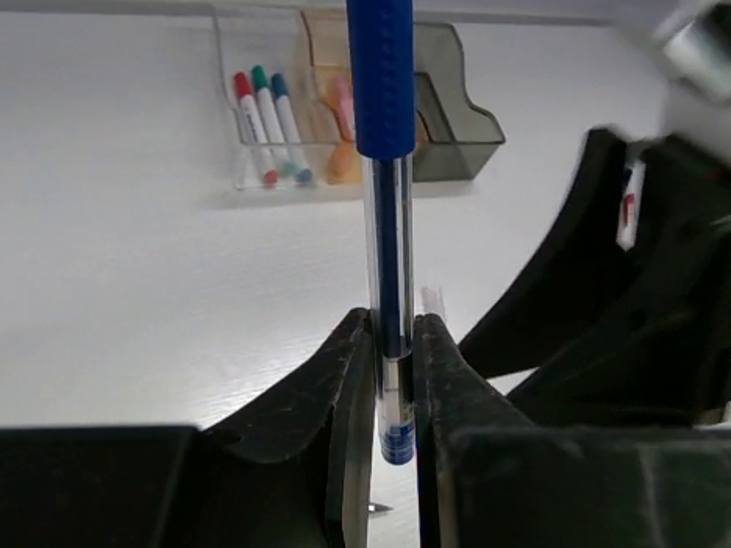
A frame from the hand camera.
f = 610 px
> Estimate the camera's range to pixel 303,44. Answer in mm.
564 millimeters
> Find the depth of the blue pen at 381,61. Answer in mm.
94 millimeters
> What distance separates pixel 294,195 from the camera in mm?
540 millimeters
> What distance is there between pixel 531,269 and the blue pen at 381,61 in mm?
171 millimeters
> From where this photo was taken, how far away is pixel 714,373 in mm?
203 millimeters
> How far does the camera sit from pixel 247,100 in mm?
566 millimeters
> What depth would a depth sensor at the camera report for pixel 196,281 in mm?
474 millimeters
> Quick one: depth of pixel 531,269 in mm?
249 millimeters
